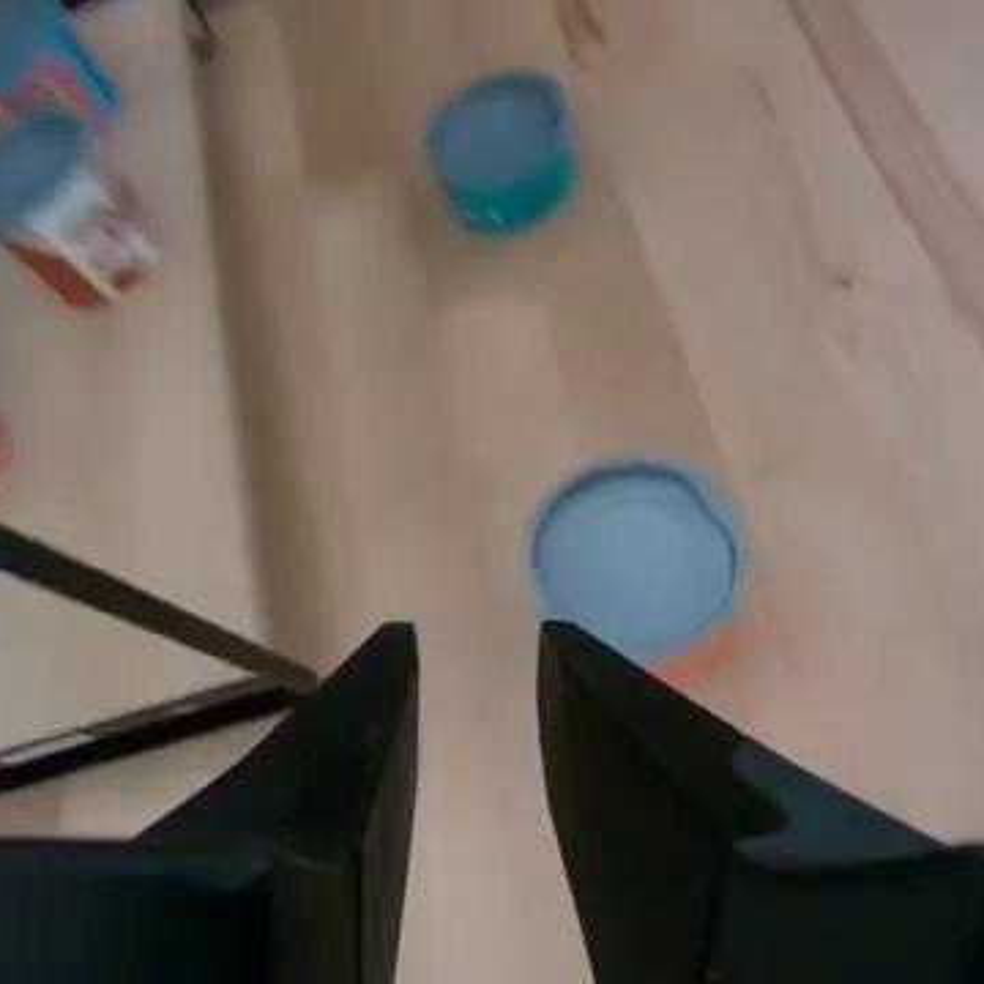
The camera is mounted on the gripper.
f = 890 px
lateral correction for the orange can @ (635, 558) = Right
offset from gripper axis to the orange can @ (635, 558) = Right 6.7 cm / down 5.7 cm
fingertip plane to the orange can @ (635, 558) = 16.1 cm
